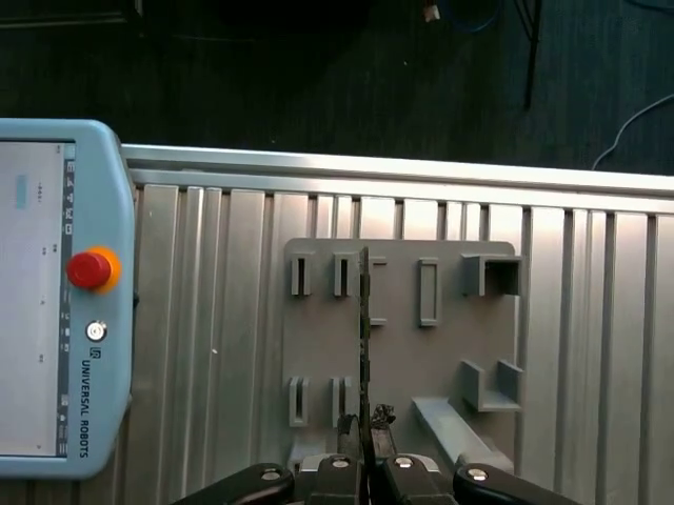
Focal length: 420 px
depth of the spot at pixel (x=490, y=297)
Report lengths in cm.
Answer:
~37.3 cm
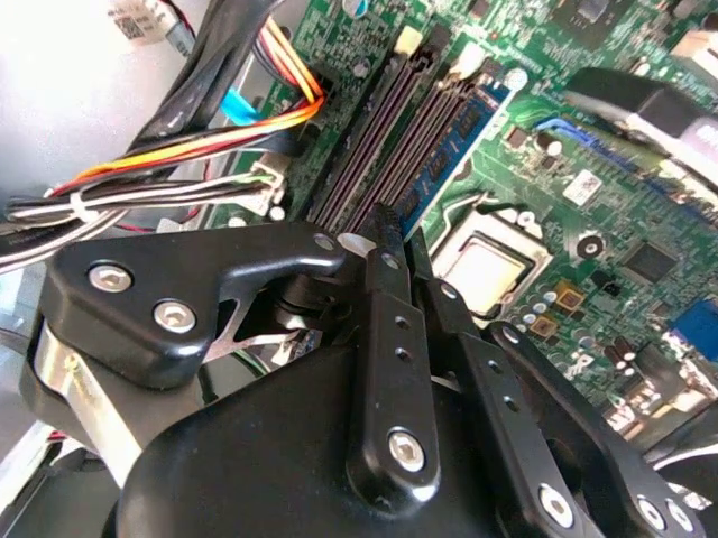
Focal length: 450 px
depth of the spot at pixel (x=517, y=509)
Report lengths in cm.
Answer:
~6.5 cm
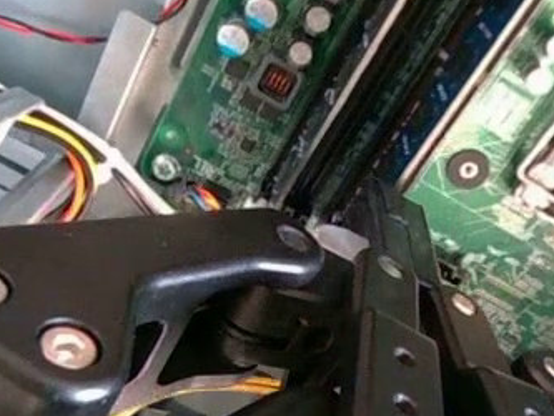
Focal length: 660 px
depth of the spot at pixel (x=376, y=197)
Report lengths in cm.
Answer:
~15.7 cm
